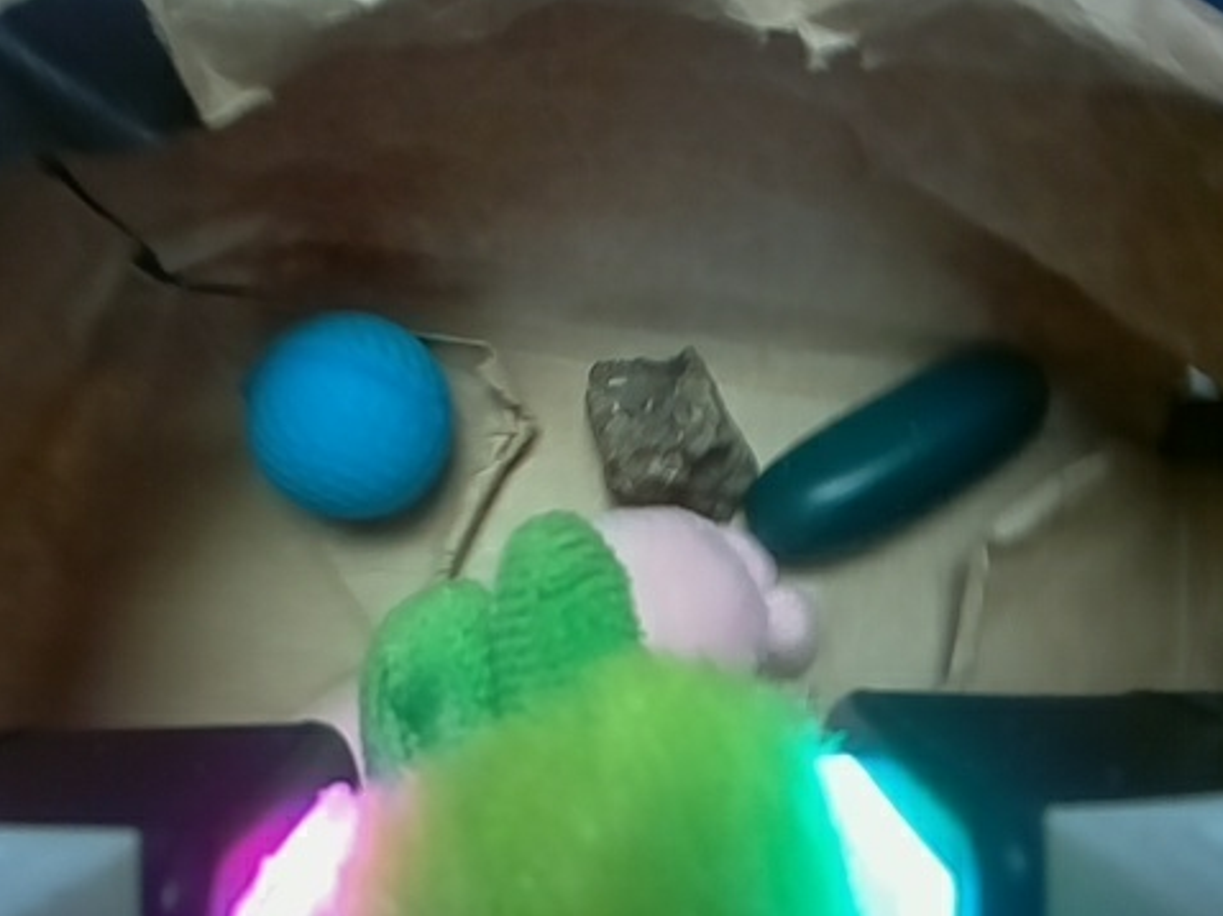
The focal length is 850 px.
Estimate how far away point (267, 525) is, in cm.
19.4
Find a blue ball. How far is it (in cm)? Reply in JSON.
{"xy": [346, 392], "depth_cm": 16.2}
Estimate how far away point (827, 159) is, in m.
0.154
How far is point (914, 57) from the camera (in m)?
0.120
